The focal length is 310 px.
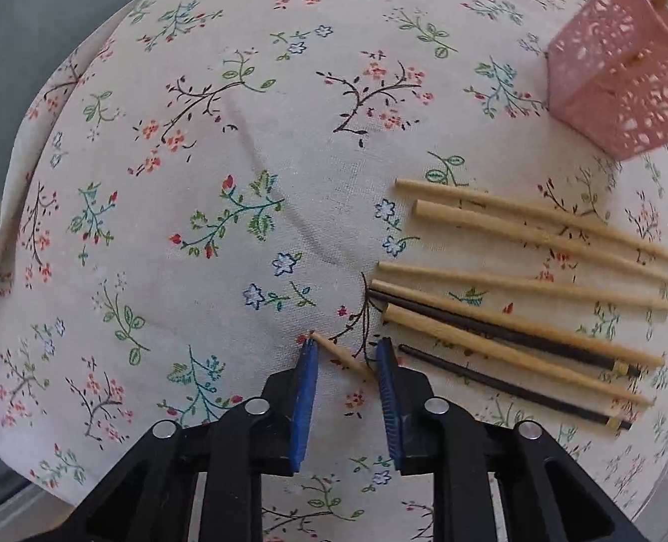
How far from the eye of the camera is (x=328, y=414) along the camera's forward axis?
0.404 feet

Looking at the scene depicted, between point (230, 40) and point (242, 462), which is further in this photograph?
point (230, 40)

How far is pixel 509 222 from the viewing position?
120 mm

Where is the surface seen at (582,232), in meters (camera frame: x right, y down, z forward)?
(0.132, -0.021, 0.125)

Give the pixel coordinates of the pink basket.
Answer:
(635, 83)

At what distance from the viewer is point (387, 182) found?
0.411 ft

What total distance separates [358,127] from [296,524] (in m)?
0.20

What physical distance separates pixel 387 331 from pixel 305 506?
102 millimetres

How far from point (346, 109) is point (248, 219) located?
0.07 meters

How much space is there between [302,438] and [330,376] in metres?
0.05

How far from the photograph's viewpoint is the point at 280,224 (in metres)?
0.12

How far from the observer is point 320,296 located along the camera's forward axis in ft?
0.41

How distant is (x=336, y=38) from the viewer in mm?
127

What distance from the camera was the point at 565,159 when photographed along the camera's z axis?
0.13 meters

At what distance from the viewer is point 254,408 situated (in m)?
0.08

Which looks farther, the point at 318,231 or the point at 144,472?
the point at 318,231

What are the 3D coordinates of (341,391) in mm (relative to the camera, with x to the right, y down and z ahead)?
(3, 51, 123)
